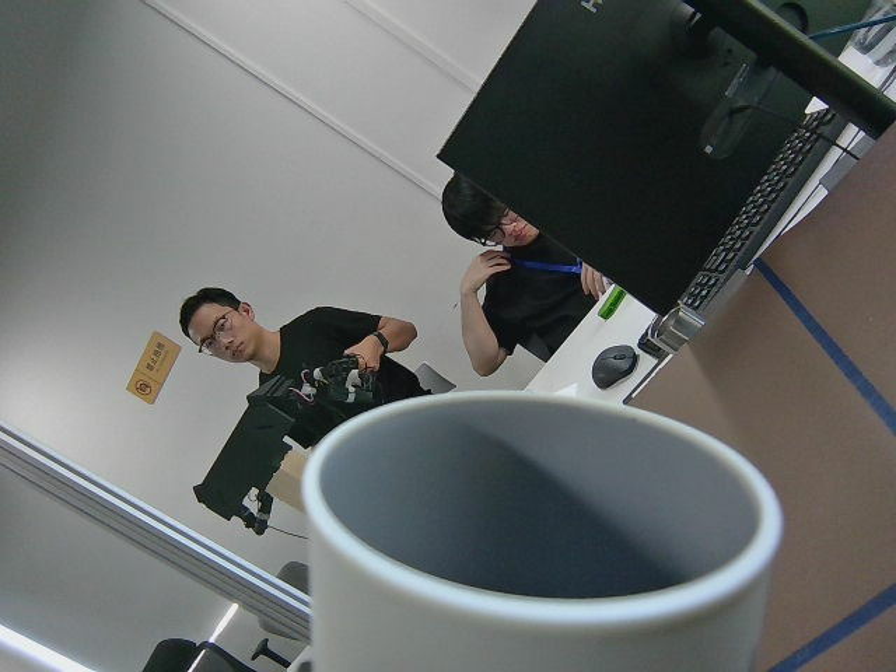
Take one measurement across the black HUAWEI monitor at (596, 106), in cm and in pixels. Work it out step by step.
Physical span ≈ 31.1 cm
Opposite edges: (508, 46), (741, 205)
Apparent span = √((741 - 508)² + (205 - 46)²) = 282 px
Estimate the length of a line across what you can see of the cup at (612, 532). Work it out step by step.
Physical span ≈ 7.9 cm
Opposite edges: (310, 532), (780, 532)
Apparent span = 780 - 310 = 470 px
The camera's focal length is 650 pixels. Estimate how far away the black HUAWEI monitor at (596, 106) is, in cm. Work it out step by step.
Distance from the camera = focal length × physical span / apparent span = 650 × 31.1 / 282 = 71.7 cm
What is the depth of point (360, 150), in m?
2.624
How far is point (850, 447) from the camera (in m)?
0.435
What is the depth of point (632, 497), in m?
0.145
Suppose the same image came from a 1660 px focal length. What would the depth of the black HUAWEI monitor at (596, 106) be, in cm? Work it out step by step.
Distance from the camera = focal length × physical span / apparent span = 1660 × 31.1 / 282 = 183.1 cm
